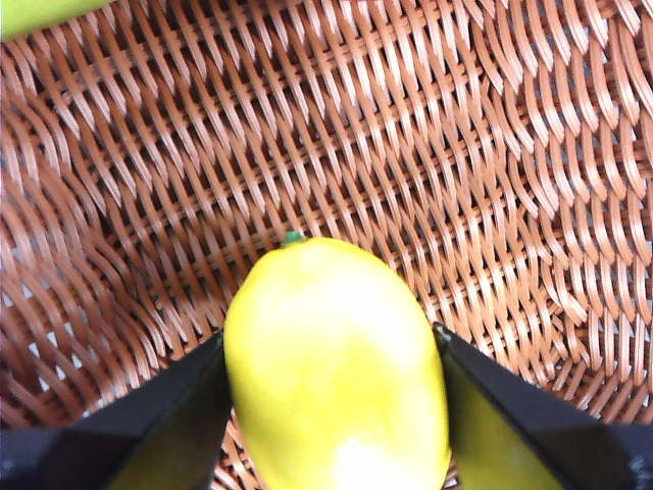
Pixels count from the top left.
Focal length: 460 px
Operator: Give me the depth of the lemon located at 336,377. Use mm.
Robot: 98 mm from the camera.
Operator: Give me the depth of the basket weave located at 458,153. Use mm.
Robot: 156 mm from the camera.
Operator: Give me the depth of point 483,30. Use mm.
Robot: 148 mm from the camera.
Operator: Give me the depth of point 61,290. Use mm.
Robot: 132 mm from the camera.
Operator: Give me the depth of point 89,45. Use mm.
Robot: 135 mm from the camera.
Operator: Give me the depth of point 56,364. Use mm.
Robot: 129 mm from the camera.
